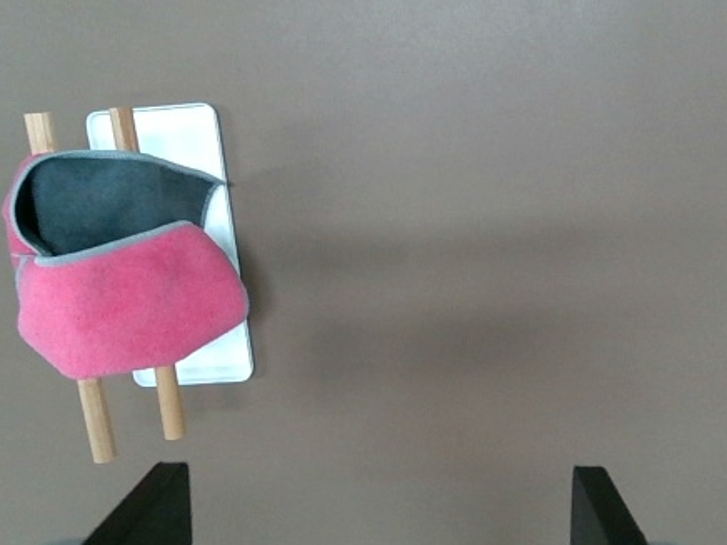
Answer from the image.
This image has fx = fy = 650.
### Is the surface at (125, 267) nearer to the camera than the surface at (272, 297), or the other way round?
Looks like the surface at (125, 267).

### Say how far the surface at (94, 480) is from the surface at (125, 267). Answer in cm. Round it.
It comes to 30 cm.

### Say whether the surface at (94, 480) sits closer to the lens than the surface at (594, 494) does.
no

